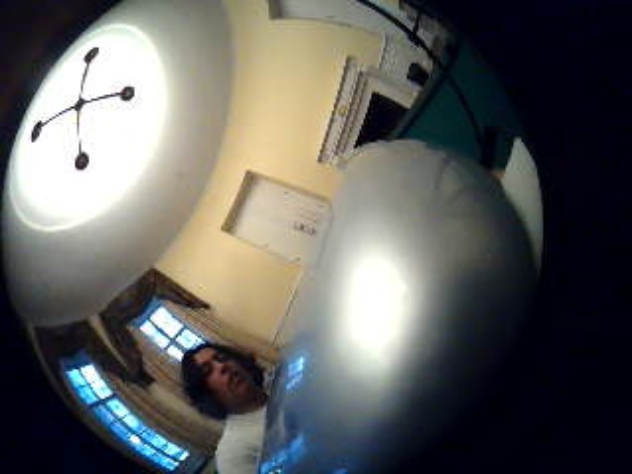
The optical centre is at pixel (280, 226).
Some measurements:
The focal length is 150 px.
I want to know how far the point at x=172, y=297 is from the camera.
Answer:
Approx. 2.15 m
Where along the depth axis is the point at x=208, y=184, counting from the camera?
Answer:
Approx. 3.74 m
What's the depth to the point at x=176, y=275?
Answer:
Approx. 2.69 m
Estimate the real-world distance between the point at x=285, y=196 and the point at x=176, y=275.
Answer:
Approx. 2.97 m
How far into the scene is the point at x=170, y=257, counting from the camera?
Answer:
Approx. 2.90 m
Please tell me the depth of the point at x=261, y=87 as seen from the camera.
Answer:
Approx. 2.35 m
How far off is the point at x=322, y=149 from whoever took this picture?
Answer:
Approx. 2.72 m
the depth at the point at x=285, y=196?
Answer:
Approx. 3.54 m
